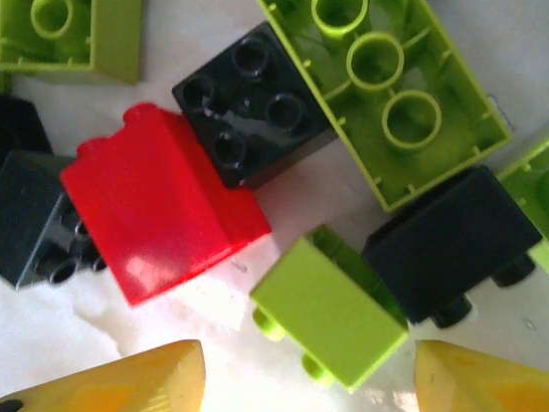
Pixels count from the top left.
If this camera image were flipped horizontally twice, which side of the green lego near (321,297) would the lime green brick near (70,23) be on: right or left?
Left.

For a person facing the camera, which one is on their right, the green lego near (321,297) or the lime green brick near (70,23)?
The lime green brick.

